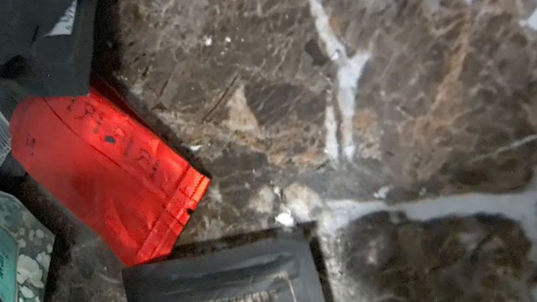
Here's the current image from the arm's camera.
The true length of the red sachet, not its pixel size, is 8 cm.
